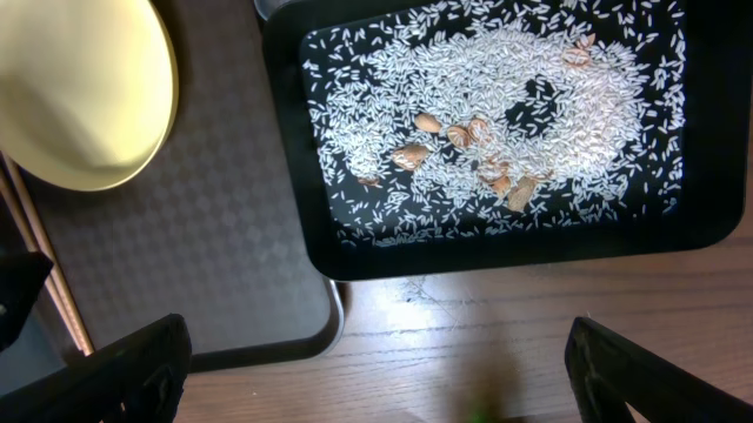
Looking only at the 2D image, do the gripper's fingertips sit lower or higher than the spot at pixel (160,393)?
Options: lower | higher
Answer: higher
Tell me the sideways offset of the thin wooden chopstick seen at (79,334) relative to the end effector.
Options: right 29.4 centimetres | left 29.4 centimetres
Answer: left 29.4 centimetres
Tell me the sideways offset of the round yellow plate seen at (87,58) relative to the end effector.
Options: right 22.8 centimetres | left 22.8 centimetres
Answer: left 22.8 centimetres
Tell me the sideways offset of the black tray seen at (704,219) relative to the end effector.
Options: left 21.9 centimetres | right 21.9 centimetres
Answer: right 21.9 centimetres
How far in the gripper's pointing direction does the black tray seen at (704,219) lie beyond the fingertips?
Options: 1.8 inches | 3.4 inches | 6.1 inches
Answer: 6.1 inches
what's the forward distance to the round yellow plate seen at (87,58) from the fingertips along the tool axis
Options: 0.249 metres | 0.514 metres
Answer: 0.249 metres
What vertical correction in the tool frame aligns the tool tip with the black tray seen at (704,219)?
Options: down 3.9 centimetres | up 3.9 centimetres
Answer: down 3.9 centimetres
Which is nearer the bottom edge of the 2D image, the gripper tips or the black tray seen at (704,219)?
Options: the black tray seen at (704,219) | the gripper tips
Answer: the gripper tips
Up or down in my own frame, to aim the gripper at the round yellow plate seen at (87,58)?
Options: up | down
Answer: up
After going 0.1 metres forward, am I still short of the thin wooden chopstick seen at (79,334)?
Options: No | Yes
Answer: Yes
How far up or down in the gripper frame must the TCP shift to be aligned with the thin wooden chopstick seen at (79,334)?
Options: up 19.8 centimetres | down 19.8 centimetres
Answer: down 19.8 centimetres
